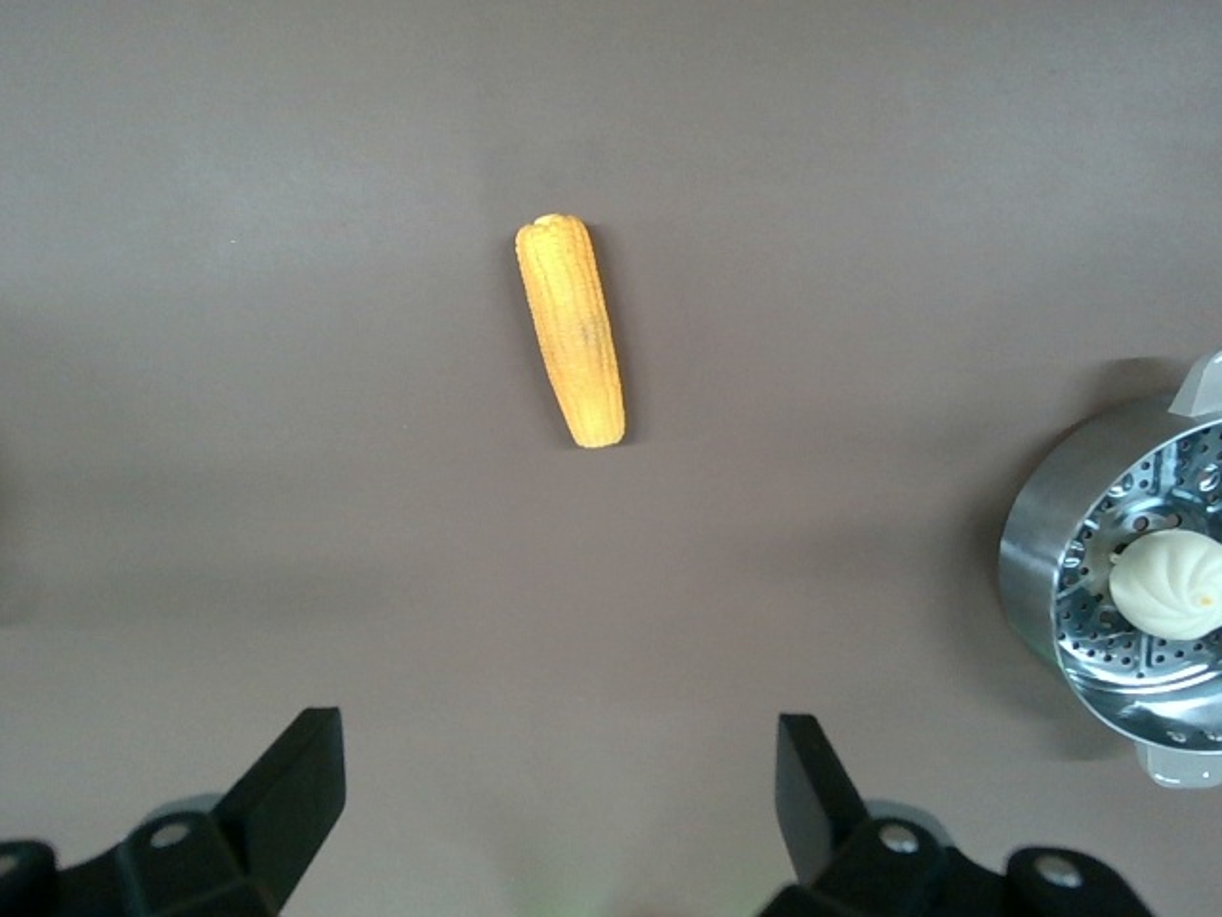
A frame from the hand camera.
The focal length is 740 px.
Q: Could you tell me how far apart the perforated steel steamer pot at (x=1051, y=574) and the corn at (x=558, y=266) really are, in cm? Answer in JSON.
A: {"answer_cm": 37.8}
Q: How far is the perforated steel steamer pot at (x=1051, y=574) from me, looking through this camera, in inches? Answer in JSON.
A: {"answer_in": 18.9}
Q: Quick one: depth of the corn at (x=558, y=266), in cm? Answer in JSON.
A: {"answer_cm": 47.0}
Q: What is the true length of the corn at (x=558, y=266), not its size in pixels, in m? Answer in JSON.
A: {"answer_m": 0.155}
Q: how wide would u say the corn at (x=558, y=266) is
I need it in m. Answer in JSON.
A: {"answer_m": 0.046}
